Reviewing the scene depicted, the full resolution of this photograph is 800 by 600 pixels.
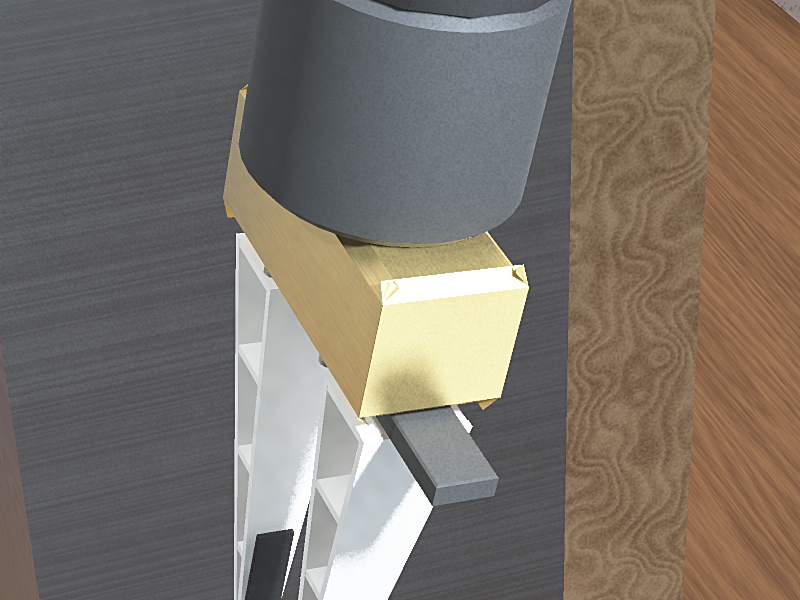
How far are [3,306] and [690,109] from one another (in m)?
0.686

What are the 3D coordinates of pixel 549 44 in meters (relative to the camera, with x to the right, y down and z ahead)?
(0.030, -0.052, 0.445)

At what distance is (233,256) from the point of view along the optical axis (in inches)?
39.53

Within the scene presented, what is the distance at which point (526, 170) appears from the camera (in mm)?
469

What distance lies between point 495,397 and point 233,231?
0.531 m

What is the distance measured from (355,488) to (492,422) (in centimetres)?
62.4

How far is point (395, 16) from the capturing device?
425 millimetres

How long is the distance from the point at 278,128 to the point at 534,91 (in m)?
0.053

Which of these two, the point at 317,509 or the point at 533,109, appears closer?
the point at 533,109

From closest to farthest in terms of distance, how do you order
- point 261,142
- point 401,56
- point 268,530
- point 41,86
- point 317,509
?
point 401,56, point 261,142, point 317,509, point 268,530, point 41,86

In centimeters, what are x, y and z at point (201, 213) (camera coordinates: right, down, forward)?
(-9.0, -3.9, 98.7)

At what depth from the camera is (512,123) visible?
44.9 cm

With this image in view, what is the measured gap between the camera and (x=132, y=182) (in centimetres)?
96.7

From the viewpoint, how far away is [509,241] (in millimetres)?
1052

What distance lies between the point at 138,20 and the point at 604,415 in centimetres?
79.5

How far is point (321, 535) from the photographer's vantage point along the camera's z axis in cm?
51.8

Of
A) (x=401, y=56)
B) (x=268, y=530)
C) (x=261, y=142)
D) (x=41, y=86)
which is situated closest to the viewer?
(x=401, y=56)

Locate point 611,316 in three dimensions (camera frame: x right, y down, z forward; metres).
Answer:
(0.155, 0.012, 1.603)

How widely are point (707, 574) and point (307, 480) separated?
132.9 cm

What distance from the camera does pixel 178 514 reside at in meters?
1.069

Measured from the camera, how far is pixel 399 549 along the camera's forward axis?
0.511m

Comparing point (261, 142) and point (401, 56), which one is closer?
point (401, 56)

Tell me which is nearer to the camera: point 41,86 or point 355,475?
point 355,475
